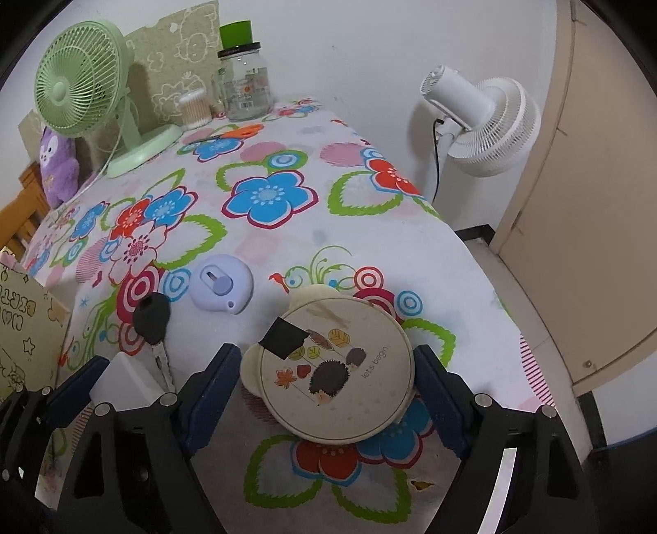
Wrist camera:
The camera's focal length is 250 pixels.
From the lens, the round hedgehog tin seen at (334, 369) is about 10.9 centimetres away.
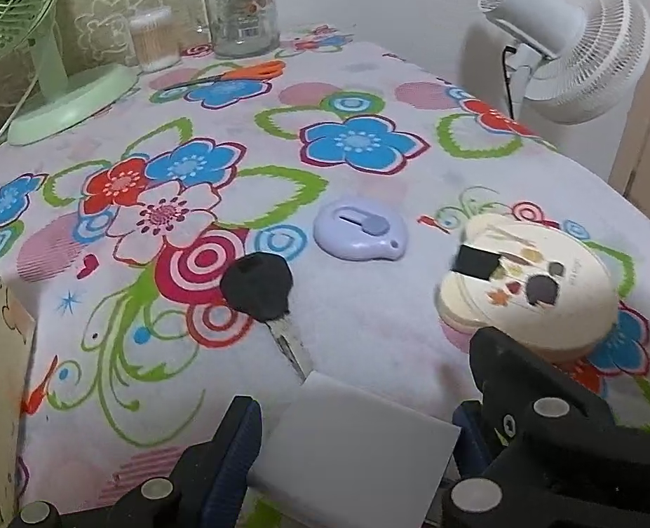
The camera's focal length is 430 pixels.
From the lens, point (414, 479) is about 9.3 centimetres away.
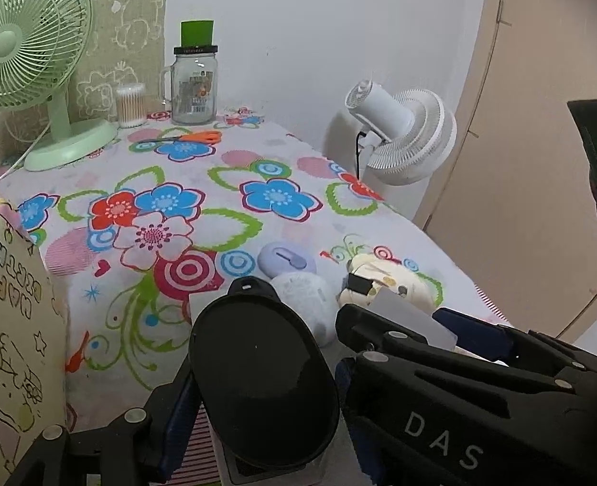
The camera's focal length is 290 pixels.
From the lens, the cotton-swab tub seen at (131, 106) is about 41.4 centimetres away.
